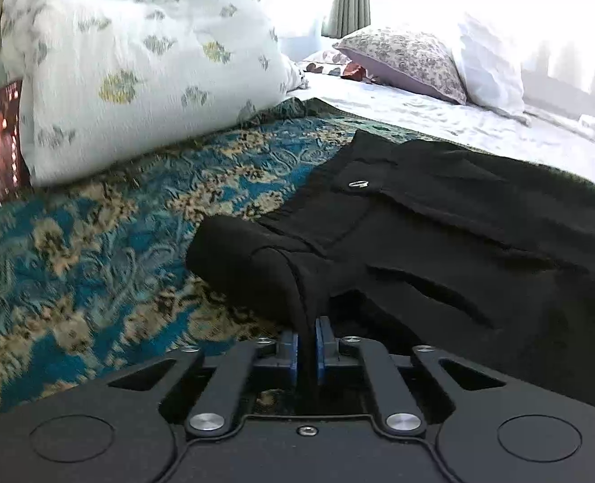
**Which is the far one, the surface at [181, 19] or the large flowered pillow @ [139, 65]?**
surface at [181, 19]

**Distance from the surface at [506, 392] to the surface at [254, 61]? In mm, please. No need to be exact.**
515

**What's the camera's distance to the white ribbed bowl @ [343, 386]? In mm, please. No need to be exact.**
no white ribbed bowl in this image

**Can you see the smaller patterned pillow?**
yes

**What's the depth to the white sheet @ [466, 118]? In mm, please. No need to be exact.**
630

